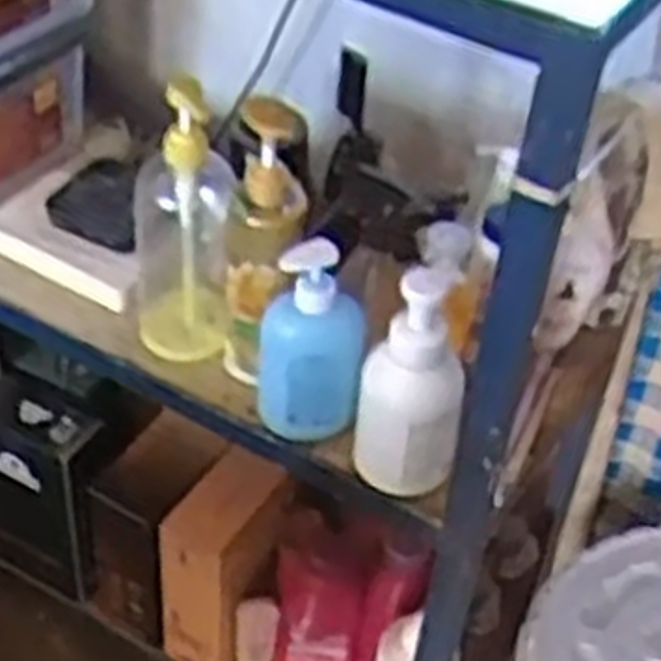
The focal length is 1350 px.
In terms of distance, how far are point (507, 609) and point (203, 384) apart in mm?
415

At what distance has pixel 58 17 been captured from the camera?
1338mm

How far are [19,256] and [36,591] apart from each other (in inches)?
20.68

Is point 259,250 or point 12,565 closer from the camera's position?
point 259,250

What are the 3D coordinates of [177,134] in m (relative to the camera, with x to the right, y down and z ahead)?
(-0.127, -0.160, 1.132)

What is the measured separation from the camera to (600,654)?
4.207 feet

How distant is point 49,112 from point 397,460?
1.836ft

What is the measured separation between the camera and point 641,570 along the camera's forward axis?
1374mm

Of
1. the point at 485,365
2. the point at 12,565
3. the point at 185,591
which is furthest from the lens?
the point at 12,565

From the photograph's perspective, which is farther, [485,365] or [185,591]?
[185,591]

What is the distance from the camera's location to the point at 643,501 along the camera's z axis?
4.921ft

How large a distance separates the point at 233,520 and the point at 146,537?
6.26 inches

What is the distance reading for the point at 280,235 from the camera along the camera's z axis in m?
1.139

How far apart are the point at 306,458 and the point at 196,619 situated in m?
0.377

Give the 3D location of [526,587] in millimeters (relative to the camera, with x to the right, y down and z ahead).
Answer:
(204, 269, 1406)

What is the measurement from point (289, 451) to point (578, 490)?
44.7cm

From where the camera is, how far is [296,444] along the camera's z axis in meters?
1.171

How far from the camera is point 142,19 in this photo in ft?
5.116

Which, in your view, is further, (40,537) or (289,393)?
(40,537)

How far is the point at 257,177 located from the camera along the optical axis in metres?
1.134

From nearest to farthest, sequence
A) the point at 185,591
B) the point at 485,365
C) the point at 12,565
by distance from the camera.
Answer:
the point at 485,365 → the point at 185,591 → the point at 12,565

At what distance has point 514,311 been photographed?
0.986m

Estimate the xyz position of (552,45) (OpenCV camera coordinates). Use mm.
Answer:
(127, -163, 809)
